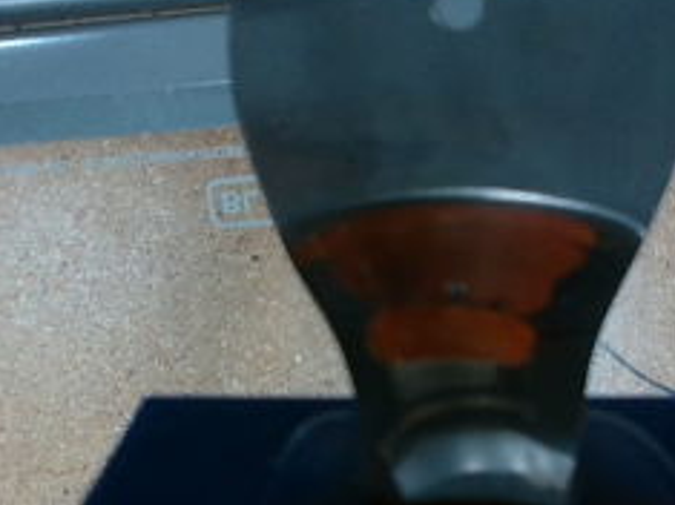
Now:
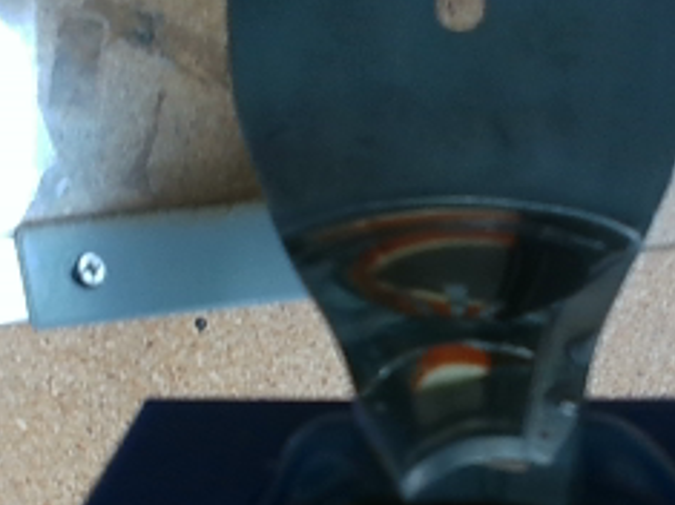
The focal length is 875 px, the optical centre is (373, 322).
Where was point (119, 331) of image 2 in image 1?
out of view
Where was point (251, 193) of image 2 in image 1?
out of view
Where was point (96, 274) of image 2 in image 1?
out of view
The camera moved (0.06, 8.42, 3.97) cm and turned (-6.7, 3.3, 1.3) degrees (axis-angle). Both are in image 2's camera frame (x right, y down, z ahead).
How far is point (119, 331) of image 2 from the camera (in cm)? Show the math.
Match in image 1: out of view, so can't triangulate
Depth ≈ 25.1 cm
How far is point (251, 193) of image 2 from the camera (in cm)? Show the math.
Match in image 1: out of view, so can't triangulate
Depth ≈ 24.2 cm
